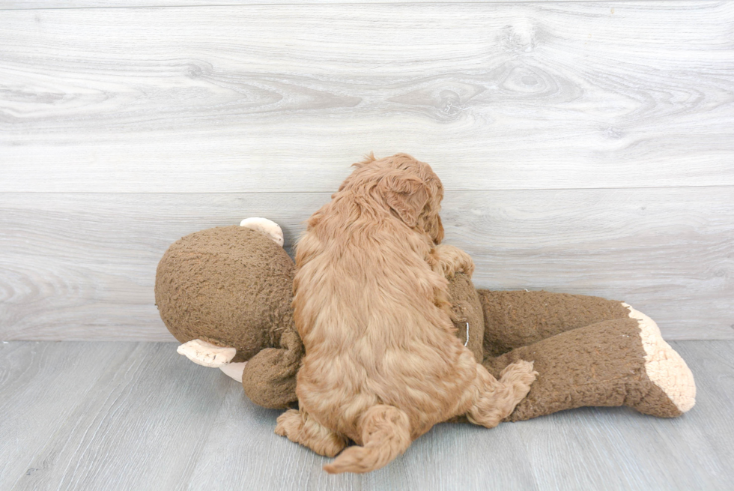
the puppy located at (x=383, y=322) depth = 0.65 m
